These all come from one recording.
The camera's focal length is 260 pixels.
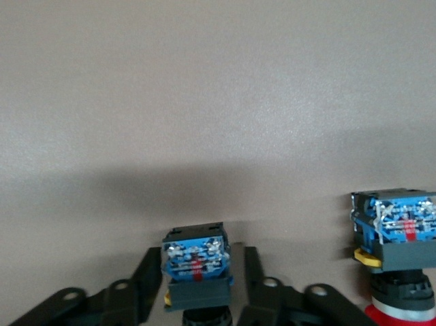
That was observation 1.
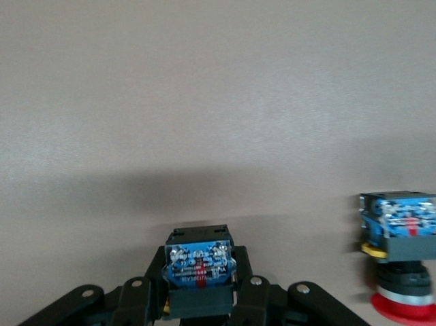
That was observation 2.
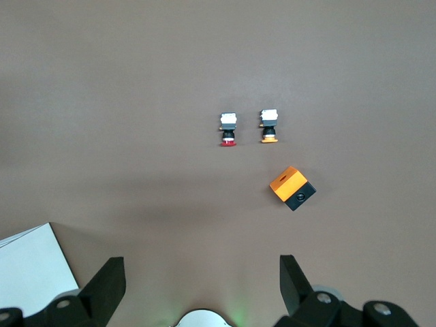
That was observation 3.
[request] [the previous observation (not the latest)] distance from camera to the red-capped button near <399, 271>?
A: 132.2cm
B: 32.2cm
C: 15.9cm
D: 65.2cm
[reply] C
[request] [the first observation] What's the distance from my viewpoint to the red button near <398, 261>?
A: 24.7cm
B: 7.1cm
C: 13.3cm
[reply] C
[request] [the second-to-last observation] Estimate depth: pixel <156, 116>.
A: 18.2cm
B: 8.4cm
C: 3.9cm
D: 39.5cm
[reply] A
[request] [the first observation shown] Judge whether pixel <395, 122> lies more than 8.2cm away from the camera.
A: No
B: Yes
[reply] B
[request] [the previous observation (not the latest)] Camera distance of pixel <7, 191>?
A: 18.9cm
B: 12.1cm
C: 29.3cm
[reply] A
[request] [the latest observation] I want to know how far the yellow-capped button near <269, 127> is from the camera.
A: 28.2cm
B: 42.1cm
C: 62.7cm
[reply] C
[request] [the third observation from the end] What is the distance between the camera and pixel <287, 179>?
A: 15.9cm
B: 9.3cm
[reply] A
